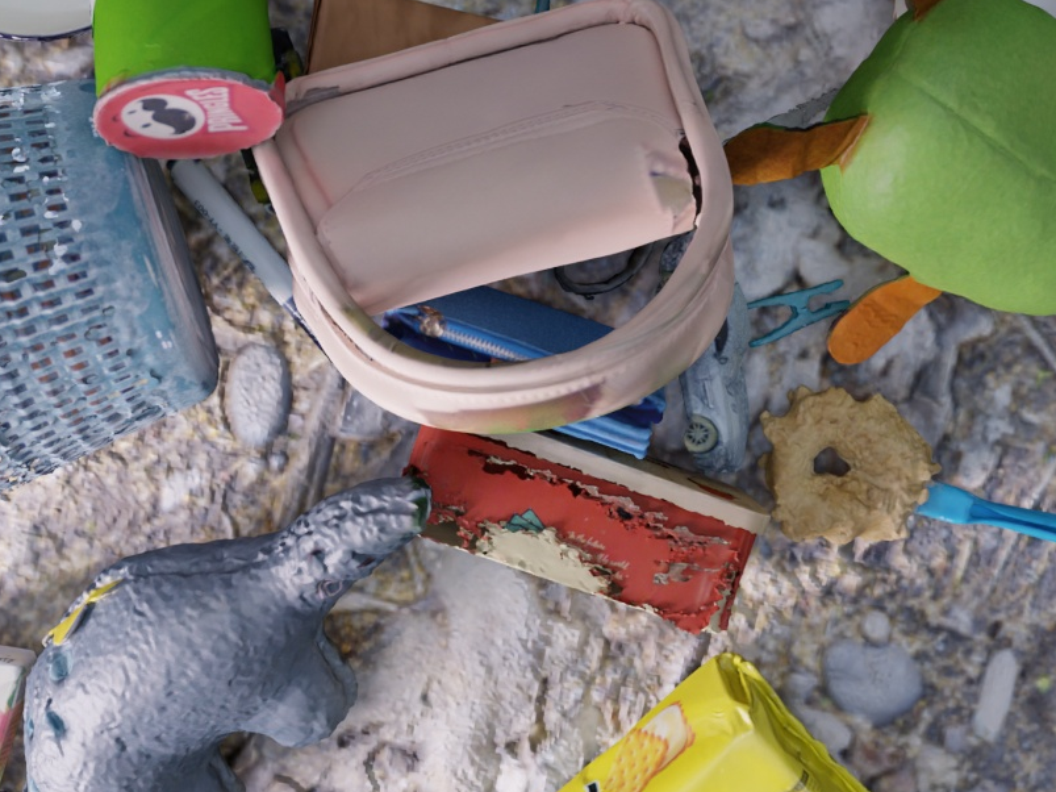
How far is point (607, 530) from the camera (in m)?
0.543
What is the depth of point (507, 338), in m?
0.549
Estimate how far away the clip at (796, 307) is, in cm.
61.0
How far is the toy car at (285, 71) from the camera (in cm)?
59.4
